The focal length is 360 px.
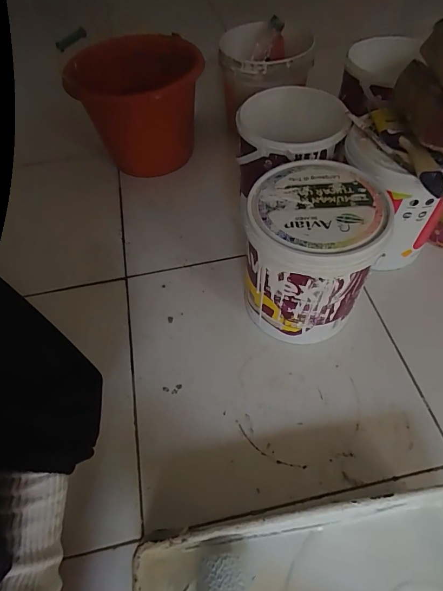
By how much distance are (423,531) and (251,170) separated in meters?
0.540

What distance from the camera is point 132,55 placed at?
0.773 meters

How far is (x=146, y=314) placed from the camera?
60.5 cm

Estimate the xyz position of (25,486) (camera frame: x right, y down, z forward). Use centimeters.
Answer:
(-16.8, 16.4, 30.9)

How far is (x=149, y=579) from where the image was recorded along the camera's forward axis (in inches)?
14.59

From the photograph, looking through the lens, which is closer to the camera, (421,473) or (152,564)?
(152,564)

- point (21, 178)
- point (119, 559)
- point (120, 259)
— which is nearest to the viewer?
point (119, 559)

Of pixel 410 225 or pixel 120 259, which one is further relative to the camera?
pixel 120 259

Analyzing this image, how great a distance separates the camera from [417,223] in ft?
1.772

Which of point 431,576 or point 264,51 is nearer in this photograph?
point 431,576

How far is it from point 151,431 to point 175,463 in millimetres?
55

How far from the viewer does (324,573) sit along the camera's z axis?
1.222 feet

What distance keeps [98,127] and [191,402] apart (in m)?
0.616

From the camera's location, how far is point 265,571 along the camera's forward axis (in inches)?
14.91

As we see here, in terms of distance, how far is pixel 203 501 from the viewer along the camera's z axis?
44.5 centimetres

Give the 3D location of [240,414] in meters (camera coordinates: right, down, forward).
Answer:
(0.026, 0.166, 0.501)

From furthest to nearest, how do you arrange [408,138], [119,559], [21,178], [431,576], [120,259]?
[21,178] > [120,259] > [408,138] > [119,559] > [431,576]

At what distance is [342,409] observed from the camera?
50.1cm

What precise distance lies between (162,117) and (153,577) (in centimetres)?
70.9

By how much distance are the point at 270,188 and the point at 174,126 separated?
33.3 cm

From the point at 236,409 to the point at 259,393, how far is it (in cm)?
4.0

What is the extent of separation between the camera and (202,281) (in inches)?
25.17

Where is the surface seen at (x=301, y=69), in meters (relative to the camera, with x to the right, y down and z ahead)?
(0.161, -0.455, 0.728)
